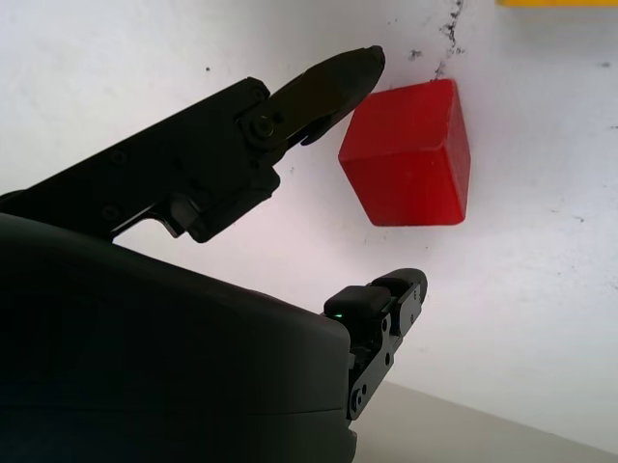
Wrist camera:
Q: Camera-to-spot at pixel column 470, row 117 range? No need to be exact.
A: about 188mm
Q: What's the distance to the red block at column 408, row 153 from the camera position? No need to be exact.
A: about 156mm
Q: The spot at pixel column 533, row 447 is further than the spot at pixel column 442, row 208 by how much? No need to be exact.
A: about 468mm
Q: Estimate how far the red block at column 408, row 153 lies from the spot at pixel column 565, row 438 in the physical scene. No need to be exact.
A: about 678mm
